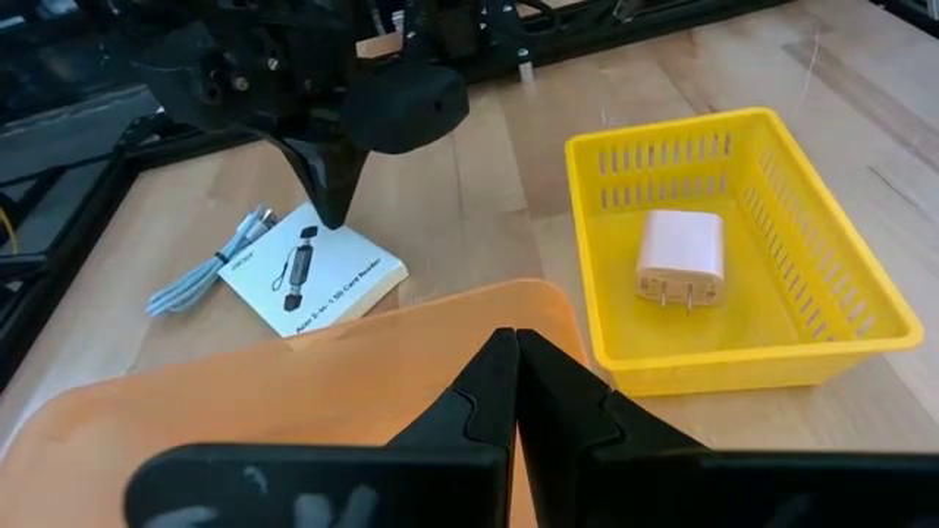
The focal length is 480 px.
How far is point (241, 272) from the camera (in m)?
0.329
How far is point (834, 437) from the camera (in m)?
0.198
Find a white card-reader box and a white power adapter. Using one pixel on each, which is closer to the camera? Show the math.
White card-reader box: at (311, 275), depth ≈ 31.3 cm
White power adapter: at (678, 263), depth ≈ 23.8 cm
Compare the depths: 23.8 < 31.3
Closer to the camera: white power adapter
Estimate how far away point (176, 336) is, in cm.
32.5
